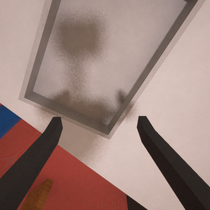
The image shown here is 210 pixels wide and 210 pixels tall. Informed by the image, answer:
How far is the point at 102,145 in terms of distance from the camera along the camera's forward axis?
304mm

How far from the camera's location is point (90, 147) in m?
0.307

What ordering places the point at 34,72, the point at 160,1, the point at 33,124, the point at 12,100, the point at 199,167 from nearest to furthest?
1. the point at 160,1
2. the point at 34,72
3. the point at 12,100
4. the point at 33,124
5. the point at 199,167

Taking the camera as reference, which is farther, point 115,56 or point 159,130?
point 159,130

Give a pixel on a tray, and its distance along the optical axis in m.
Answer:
(100,57), 0.224 m

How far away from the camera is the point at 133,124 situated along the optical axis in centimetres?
28.0

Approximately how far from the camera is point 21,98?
0.225 m

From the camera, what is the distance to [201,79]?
0.783 feet

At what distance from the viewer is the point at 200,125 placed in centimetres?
27.8

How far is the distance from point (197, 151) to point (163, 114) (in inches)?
4.77

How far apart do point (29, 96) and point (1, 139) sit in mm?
1415

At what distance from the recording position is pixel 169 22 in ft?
0.662

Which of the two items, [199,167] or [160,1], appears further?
[199,167]

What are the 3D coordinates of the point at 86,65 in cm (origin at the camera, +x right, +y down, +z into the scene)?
(-3.0, -6.4, 23.0)

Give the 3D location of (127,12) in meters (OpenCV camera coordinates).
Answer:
(0.031, -0.127, 0.198)

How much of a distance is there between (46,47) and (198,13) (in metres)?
0.222

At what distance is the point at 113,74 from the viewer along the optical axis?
235 mm

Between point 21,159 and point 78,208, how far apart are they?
2.103 metres
